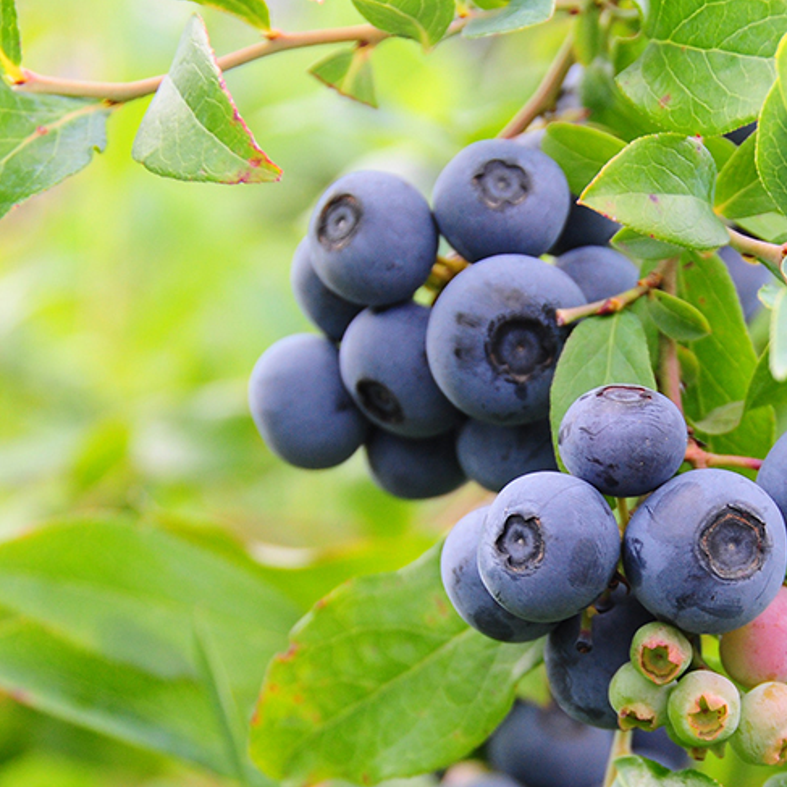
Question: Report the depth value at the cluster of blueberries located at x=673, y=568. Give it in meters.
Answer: 0.150 m

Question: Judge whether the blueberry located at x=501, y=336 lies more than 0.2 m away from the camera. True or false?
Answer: false

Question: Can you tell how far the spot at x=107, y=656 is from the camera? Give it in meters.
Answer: 0.241 m

